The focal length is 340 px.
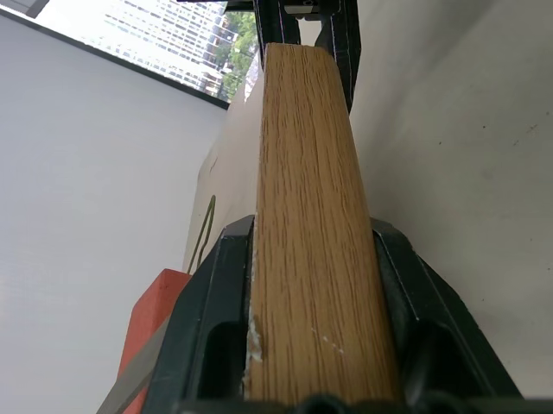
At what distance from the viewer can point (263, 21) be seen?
5.34 inches

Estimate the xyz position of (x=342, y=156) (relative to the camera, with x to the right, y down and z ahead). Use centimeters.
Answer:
(1.7, -1.3, 8.8)

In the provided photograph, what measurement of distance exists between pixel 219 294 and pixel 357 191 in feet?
0.13

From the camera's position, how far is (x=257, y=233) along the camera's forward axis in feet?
0.23

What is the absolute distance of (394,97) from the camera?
0.608 feet

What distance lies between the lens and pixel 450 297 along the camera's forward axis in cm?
6.2

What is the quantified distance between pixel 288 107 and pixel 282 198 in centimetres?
3.4

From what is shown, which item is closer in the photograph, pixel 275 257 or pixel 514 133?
pixel 275 257

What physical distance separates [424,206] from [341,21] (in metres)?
0.09

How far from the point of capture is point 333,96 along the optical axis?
0.11m

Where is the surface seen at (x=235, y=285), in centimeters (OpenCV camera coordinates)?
(-0.8, 1.4, 6.3)

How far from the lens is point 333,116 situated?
0.328 feet

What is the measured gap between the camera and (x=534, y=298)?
0.319ft

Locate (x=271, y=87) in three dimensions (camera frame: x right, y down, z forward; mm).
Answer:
(-2, -36, 101)

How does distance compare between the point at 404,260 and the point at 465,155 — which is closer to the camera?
the point at 404,260

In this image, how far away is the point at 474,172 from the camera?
13.1 centimetres

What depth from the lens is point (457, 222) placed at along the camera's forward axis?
5.14 inches

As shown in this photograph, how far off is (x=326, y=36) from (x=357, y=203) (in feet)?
0.34

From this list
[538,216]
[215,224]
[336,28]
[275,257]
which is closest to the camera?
[275,257]

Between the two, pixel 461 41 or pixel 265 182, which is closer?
pixel 265 182

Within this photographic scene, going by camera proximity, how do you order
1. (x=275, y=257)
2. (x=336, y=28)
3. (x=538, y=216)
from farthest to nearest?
(x=336, y=28) → (x=538, y=216) → (x=275, y=257)

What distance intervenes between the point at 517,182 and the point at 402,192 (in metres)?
0.05
